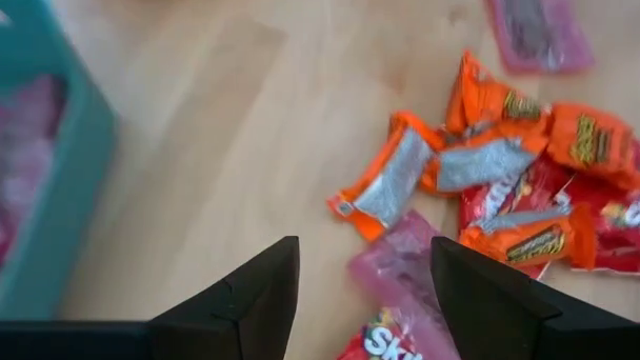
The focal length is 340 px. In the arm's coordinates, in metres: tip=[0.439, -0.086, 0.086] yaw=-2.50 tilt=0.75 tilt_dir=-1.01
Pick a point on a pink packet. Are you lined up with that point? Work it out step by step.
Pink packet: at (392, 265)
Going straight down, the gripper lands at: (346, 288)
Error right in the picture ≈ 0.025 m
Error up in the picture ≈ 0.011 m
Picture right, in the arm's axes = (cos(yaw), sin(yaw)) = (cos(-2.50), sin(-2.50)) = (-0.801, -0.598)
Picture up, in the arm's axes = (-sin(yaw), cos(yaw)) = (0.598, -0.801)
Move = error right * picture right + error up * picture up = 0.025 * (-0.801, -0.598) + 0.011 * (0.598, -0.801) = (-0.013, -0.024) m
Goal = tip + move = (0.439, -0.086) + (-0.013, -0.024) = (0.426, -0.110) m
Length of the move = sqrt((-0.013)^2 + (-0.024)^2) = 0.027 m
Lined up (within 0.02 m)? 0.027 >= 0.02, so no
